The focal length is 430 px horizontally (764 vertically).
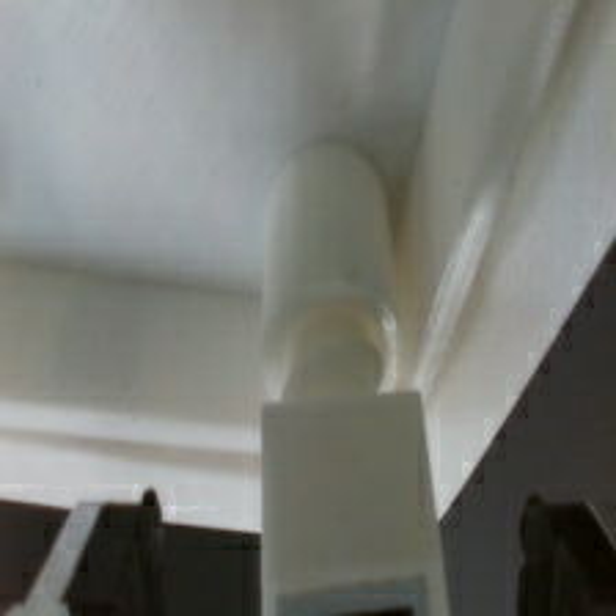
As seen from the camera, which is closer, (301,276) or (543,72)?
(543,72)

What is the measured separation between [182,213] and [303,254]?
0.123 feet

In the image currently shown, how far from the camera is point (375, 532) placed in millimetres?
76

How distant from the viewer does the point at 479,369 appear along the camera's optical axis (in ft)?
0.341

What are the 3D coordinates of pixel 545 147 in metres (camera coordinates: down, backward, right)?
(-0.015, -0.076, 0.040)

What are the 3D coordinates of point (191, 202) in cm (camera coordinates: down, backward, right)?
(-1.5, -11.5, -3.2)

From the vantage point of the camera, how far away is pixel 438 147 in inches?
3.98

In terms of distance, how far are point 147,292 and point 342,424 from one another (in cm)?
7.2

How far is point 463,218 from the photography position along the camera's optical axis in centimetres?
8.8

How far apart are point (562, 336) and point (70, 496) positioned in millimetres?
159

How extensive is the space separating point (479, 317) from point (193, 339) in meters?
0.077

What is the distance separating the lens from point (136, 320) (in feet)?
0.405

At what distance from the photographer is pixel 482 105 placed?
0.084 meters

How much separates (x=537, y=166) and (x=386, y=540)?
0.150 ft

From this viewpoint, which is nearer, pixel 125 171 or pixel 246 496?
pixel 125 171

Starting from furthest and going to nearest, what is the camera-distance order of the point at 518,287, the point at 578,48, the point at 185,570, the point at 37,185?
the point at 185,570 → the point at 37,185 → the point at 518,287 → the point at 578,48

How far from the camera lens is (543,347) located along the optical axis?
100 mm

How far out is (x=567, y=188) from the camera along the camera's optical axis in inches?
3.12

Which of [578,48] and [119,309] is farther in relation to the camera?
[119,309]

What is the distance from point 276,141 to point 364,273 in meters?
0.029

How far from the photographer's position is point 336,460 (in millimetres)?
80

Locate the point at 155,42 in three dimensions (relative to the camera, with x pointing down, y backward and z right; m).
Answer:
(-0.032, -0.095, -0.034)

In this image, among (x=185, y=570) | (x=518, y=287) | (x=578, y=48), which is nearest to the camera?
(x=578, y=48)
